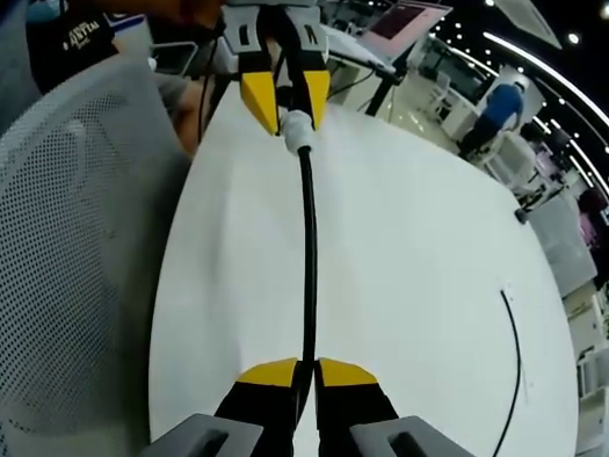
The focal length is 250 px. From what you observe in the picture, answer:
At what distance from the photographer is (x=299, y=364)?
9.6 centimetres

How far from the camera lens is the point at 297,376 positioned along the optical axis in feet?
0.276

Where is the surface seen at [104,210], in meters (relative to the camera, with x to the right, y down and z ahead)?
(-0.185, -0.020, 0.173)

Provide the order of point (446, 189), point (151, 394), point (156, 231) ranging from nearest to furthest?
point (151, 394), point (156, 231), point (446, 189)

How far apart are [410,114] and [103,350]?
396.0 cm

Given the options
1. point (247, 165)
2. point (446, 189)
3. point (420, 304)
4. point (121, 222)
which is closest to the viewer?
point (121, 222)

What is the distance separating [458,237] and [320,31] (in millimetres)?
415

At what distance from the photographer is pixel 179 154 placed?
294mm

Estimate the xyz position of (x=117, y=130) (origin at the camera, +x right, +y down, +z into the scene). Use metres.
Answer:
(-0.187, -0.103, 0.180)

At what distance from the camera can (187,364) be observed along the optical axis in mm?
163

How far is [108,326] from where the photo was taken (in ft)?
0.479

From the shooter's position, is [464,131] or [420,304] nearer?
[420,304]

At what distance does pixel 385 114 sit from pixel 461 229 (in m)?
2.844

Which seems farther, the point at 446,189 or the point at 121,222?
the point at 446,189

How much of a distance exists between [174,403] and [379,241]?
300 mm

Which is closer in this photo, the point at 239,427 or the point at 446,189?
the point at 239,427

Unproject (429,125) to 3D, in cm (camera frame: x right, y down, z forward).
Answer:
(193.4, -160.8, 321.6)

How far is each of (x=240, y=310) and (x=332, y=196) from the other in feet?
0.668

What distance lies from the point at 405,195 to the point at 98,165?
0.449 meters

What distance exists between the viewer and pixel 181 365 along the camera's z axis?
0.160m

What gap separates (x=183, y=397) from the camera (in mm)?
145

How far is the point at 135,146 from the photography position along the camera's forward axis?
210 millimetres

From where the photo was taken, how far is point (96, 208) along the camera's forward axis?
163 millimetres
